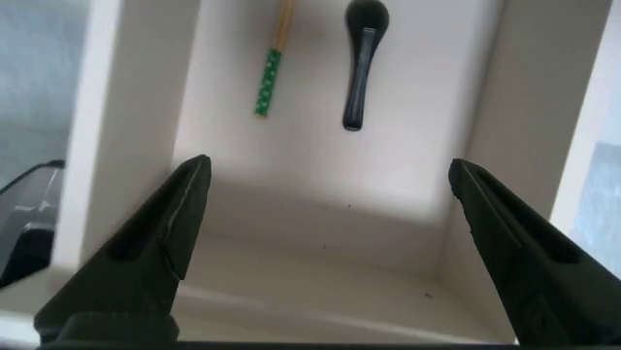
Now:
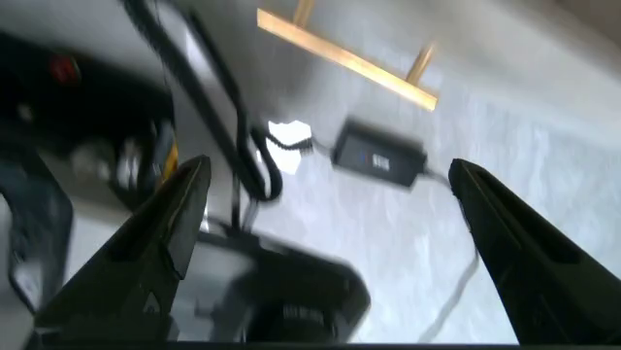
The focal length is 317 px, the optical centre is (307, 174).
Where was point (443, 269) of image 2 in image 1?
out of view
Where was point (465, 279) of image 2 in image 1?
out of view
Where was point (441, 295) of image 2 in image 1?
out of view
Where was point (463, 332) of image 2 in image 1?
out of view
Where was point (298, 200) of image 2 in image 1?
out of view
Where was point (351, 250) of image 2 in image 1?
out of view
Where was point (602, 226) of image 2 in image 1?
out of view
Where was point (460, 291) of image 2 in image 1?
out of view
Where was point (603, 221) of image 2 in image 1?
out of view
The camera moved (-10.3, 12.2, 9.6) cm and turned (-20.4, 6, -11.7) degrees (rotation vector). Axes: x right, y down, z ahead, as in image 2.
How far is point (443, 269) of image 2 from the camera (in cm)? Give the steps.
Same point in image 1: out of view, so can't triangulate
Estimated depth ~ 103.4 cm
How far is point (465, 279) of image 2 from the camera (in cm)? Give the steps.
Same point in image 1: out of view, so can't triangulate
Estimated depth ~ 106.3 cm
